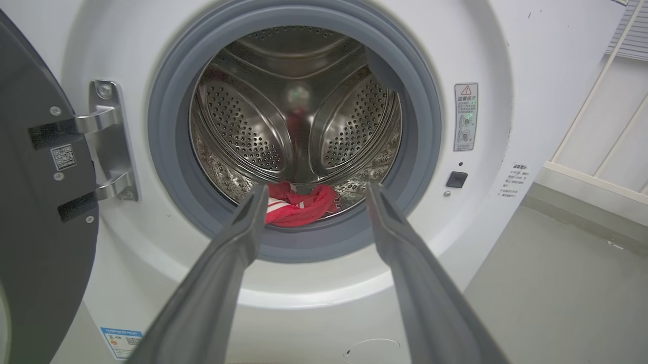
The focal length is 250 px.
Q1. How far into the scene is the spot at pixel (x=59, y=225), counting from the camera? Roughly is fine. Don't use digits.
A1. Twenty-two centimetres.

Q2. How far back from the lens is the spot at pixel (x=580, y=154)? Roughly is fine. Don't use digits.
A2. One hundred forty-eight centimetres.

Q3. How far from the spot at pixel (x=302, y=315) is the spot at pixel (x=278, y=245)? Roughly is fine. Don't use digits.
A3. Fourteen centimetres.

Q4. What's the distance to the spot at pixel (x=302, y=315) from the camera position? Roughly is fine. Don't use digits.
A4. Forty-one centimetres.

